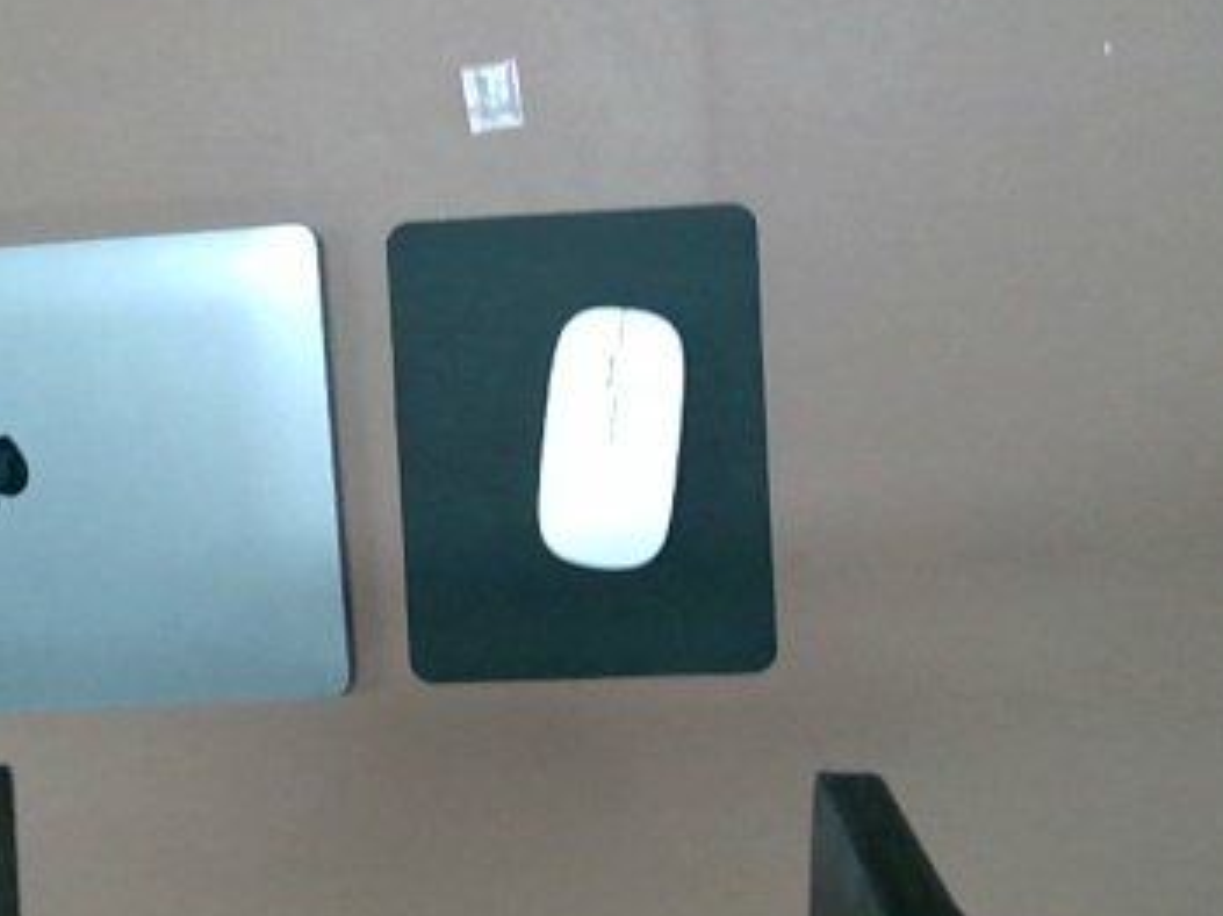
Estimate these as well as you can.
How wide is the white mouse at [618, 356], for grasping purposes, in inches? 2.3
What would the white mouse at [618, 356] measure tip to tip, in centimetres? 11.7
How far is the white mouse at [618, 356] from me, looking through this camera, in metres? 0.590
